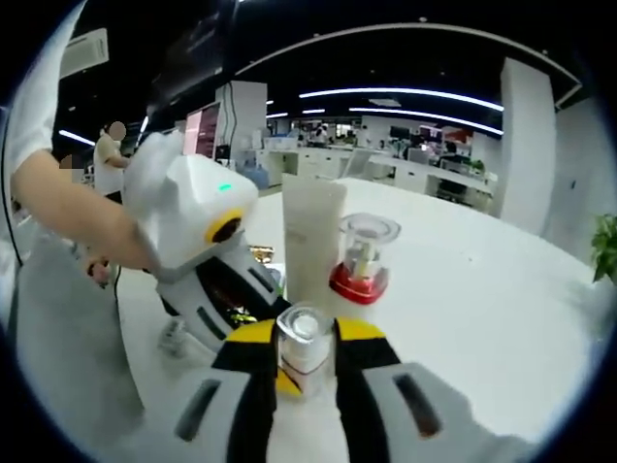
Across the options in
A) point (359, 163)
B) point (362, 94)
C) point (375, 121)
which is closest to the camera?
point (359, 163)

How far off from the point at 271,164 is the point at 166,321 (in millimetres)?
3711

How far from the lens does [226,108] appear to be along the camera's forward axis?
11.813 feet

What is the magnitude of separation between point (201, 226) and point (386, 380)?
0.104 meters

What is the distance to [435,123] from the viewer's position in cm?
423.1

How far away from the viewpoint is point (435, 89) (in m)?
2.991

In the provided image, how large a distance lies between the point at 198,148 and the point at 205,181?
0.734 m

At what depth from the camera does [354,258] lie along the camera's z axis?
0.130m

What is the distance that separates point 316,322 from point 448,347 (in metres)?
0.217

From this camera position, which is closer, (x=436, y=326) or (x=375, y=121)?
(x=436, y=326)

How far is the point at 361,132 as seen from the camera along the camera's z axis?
16.116ft

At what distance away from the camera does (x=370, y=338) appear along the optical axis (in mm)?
80

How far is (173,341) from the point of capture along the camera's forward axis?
0.543 feet

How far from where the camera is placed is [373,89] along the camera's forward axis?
3814mm

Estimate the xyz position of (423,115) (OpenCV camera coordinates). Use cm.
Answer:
(312.9, -312.4, 421.9)

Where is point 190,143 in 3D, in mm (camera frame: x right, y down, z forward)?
(-497, -373, 697)

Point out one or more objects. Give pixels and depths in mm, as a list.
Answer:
- white table [464, 308]: 243 mm

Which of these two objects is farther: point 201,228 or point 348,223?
point 348,223
